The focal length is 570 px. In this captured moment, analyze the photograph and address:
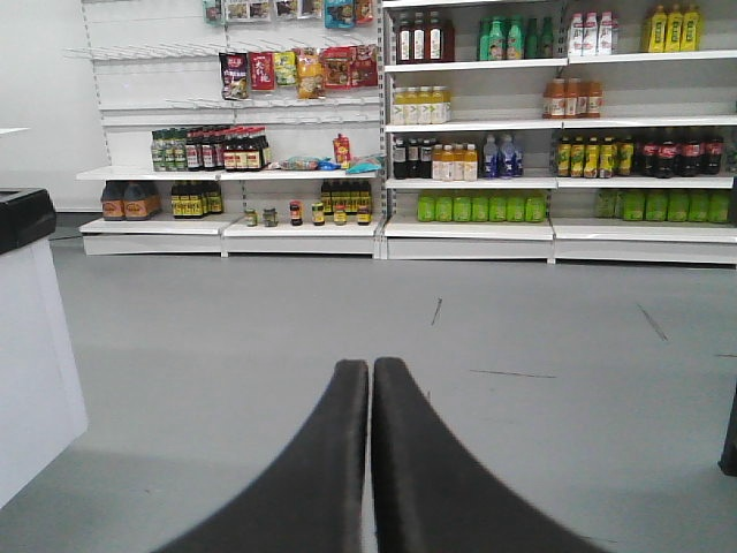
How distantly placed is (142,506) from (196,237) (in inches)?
79.98

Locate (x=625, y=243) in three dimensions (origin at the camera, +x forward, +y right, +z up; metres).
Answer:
(2.830, 1.274, 0.083)

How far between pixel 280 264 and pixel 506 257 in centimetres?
119.1

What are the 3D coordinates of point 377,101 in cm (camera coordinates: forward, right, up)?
(319.9, 5.3, 88.9)

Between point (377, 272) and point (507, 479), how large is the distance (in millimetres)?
1562

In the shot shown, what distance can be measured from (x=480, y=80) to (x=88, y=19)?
226.8 cm

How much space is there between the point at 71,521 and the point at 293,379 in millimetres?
753

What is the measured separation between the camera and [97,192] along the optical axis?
146.84 inches

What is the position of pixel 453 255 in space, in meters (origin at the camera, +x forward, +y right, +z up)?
(3.009, 0.452, 0.027)

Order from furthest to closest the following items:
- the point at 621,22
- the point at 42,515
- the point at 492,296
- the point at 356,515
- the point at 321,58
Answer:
1. the point at 321,58
2. the point at 621,22
3. the point at 492,296
4. the point at 42,515
5. the point at 356,515

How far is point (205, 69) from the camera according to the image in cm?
330.0

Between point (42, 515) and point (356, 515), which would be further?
point (42, 515)

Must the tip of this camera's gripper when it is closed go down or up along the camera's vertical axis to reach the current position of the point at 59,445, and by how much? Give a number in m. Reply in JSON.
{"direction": "down", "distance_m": 0.328}

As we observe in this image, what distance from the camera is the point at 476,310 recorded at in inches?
94.89

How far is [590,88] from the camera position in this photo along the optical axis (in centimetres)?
285.0

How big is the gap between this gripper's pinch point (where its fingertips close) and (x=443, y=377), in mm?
1844

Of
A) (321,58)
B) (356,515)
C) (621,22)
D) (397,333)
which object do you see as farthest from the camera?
(321,58)

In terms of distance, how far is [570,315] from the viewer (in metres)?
2.341

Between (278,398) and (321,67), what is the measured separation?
2008 millimetres

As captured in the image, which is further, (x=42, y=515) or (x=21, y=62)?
(x=21, y=62)

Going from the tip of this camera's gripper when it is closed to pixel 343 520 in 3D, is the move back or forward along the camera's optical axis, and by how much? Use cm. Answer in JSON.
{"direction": "back", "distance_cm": 5.6}

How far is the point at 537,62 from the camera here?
2712 mm

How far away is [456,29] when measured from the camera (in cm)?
299.0

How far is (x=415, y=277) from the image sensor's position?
281.7 centimetres

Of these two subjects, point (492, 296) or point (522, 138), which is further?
point (522, 138)

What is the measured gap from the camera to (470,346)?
2.114 metres

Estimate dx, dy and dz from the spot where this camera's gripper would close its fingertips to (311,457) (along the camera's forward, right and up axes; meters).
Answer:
(-0.041, -0.008, 0.003)
